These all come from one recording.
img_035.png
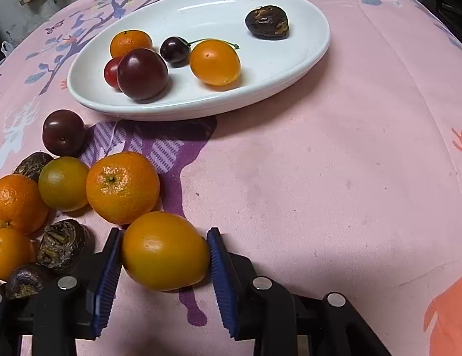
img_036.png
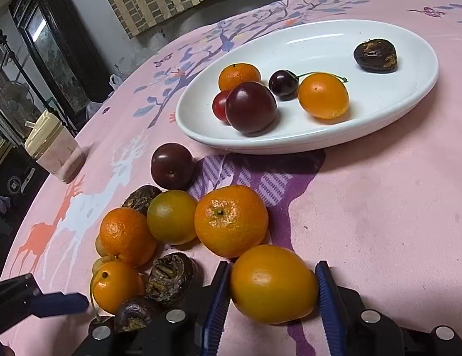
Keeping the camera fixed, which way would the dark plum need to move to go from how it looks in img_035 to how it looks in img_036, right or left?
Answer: right
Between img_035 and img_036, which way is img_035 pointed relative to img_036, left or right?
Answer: right
